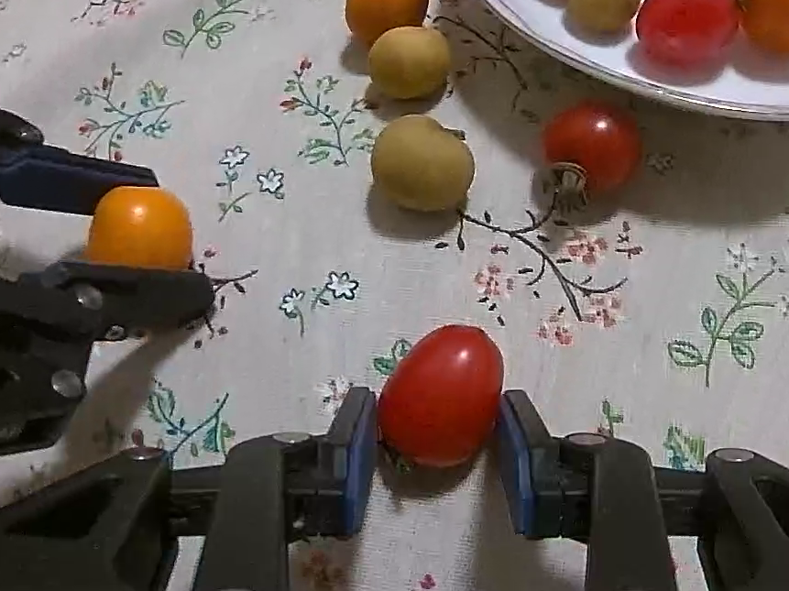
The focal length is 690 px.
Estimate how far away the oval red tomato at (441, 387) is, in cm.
15.0
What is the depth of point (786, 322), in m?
0.173
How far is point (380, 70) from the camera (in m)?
0.217
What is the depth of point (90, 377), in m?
0.184
